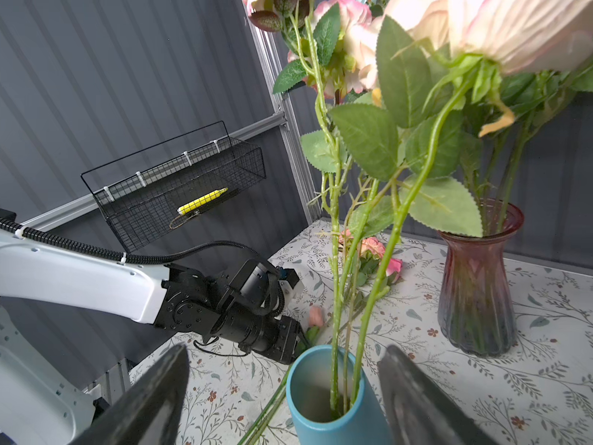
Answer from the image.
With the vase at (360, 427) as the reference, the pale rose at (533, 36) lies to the right in the picture.
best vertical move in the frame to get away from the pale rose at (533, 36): down
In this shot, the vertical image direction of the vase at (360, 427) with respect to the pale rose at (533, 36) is down.
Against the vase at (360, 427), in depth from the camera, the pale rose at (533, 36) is closer.
